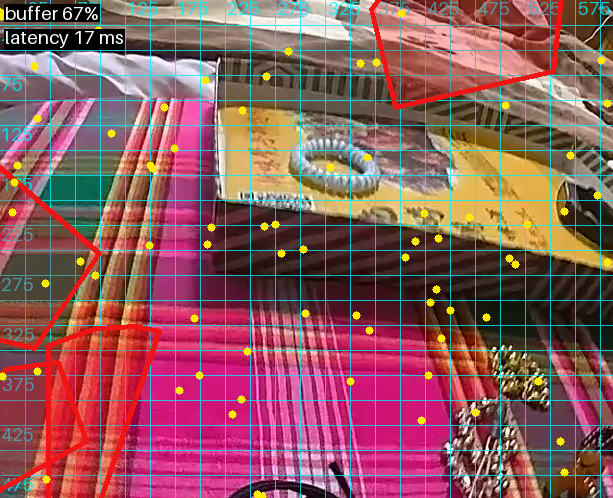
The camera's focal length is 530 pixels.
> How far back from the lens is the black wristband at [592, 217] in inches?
13.2in.
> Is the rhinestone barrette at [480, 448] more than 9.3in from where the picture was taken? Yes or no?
No.
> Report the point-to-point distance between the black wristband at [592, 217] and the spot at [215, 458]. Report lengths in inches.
12.3in.
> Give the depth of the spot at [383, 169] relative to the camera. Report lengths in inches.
13.2in.
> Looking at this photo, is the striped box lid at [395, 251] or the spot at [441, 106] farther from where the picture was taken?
The spot at [441, 106].
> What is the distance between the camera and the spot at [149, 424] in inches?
6.0in.
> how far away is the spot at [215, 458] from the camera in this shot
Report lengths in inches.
5.8in.
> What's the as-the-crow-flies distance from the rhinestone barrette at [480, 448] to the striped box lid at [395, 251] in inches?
3.5in.
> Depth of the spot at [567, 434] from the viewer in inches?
7.4in.
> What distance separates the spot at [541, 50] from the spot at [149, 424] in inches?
73.0in.
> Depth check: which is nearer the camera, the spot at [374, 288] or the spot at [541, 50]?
The spot at [374, 288].
